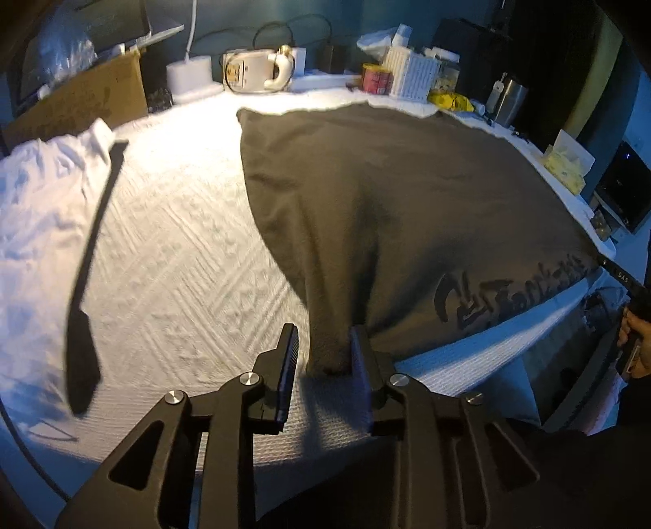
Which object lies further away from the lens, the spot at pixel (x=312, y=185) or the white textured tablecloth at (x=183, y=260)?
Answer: the spot at pixel (x=312, y=185)
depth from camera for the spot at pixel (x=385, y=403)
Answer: approx. 7.1 cm
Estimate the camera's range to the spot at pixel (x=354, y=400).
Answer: approx. 12.6 cm
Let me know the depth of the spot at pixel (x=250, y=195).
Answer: approx. 19.2 cm
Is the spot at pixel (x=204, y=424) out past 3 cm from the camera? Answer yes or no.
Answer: yes
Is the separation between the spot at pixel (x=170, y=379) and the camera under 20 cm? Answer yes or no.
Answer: yes
